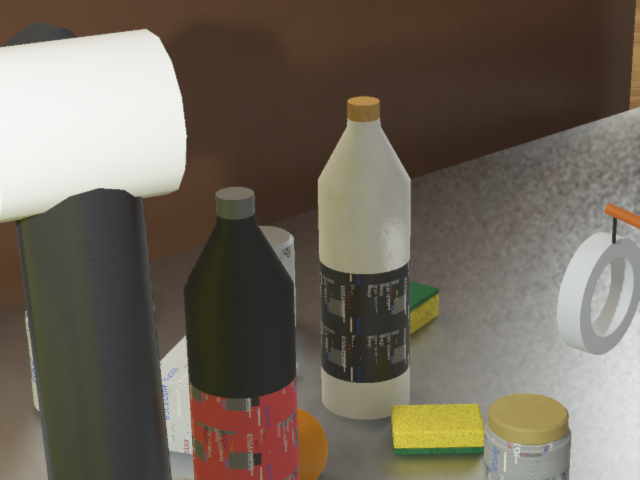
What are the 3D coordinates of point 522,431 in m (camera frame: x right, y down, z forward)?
(0.169, 0.160, 1.235)

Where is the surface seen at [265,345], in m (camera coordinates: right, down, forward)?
(-0.043, 0.082, 1.157)

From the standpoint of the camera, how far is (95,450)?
913mm

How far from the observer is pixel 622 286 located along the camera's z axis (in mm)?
1397

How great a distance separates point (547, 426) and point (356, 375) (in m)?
0.251

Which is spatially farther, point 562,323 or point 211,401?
point 562,323

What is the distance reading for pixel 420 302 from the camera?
1.629m

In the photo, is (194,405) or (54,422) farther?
(194,405)

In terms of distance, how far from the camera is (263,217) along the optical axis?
202.7 centimetres

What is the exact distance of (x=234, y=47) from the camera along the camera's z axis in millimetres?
1914

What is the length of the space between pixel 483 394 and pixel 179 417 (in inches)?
12.47

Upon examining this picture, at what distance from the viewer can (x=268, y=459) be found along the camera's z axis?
1195 mm

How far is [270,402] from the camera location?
1177mm

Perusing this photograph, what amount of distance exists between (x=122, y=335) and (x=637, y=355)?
32.04 inches

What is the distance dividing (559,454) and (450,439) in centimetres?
15.6

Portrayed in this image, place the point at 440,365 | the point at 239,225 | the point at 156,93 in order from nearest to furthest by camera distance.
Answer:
the point at 156,93 → the point at 239,225 → the point at 440,365

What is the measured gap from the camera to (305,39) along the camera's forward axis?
6.523ft
